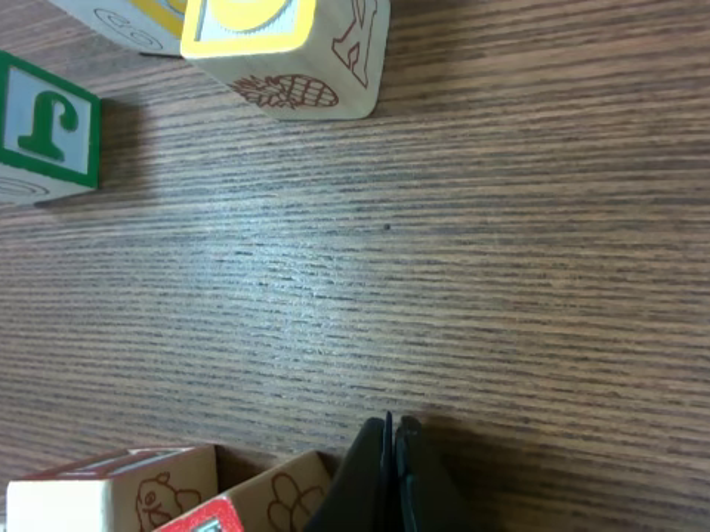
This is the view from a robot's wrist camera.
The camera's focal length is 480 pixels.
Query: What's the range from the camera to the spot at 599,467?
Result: approx. 84mm
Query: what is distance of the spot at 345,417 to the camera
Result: approx. 106mm
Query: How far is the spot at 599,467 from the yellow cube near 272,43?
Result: approx. 97mm
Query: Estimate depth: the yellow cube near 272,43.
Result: approx. 87mm
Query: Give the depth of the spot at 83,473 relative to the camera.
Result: approx. 98mm
